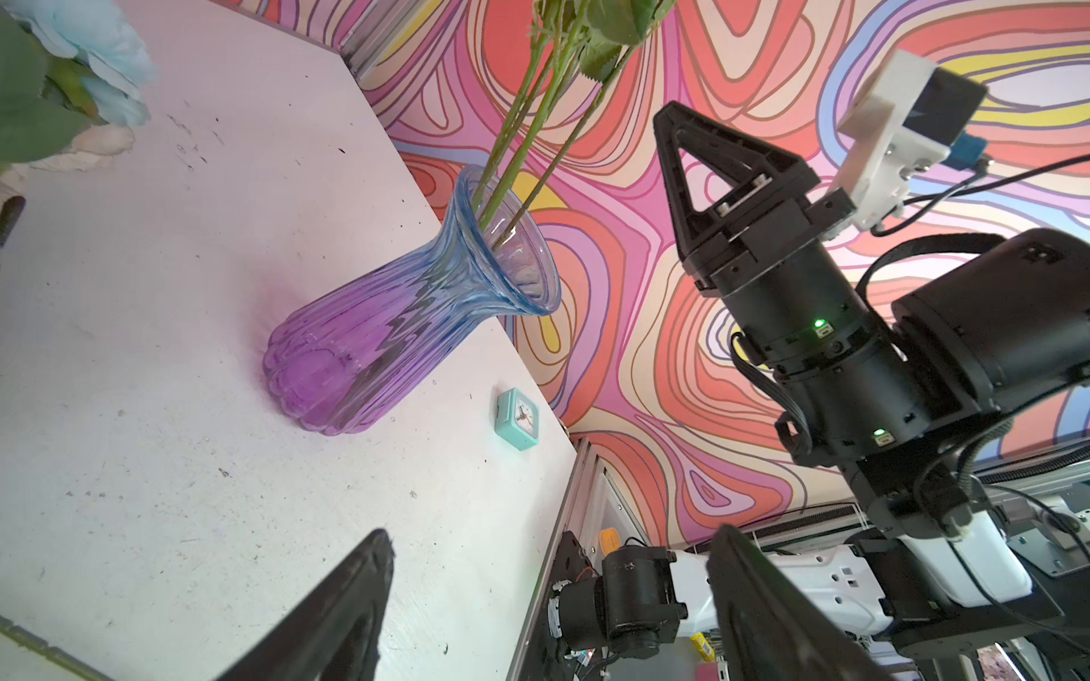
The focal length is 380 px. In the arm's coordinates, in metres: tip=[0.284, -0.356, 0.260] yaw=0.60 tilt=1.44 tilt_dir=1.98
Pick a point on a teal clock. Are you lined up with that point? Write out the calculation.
Teal clock: pixel (516, 412)
Going straight down, the gripper lands: below the picture
Offset right in the picture ≈ 0.227 m
Offset up in the picture ≈ 0.295 m
Picture right, in the arm's axes = (cos(yaw), sin(yaw)) = (cos(0.60), sin(0.60)) = (0.825, 0.565)
Picture up, in the arm's axes = (-sin(yaw), cos(yaw)) = (-0.565, 0.825)
Move = offset right · picture right + offset up · picture up = 0.227 · (0.825, 0.565) + 0.295 · (-0.565, 0.825) = (0.021, 0.372) m
New position = tip + move = (0.284, -0.356) + (0.021, 0.372) = (0.305, 0.016) m
Distance to move = √(0.021² + 0.372²) = 0.373 m
Lined up (within 0.02 m)? 0.373 ≥ 0.02, so no
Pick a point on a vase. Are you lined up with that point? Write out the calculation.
Vase: pixel (361, 344)
Going straight down, the gripper lands: below the picture
Offset right in the picture ≈ -0.015 m
Offset up in the picture ≈ 0.158 m
Picture right, in the arm's axes = (cos(yaw), sin(yaw)) = (cos(0.60), sin(0.60)) = (0.825, 0.565)
Picture up, in the arm's axes = (-sin(yaw), cos(yaw)) = (-0.565, 0.825)
Move = offset right · picture right + offset up · picture up = -0.015 · (0.825, 0.565) + 0.158 · (-0.565, 0.825) = (-0.102, 0.122) m
New position = tip + move = (0.284, -0.356) + (-0.102, 0.122) = (0.182, -0.234) m
Distance to move = √((-0.102)² + 0.122²) = 0.159 m
Lined up (within 0.02 m)? 0.159 ≥ 0.02, so no
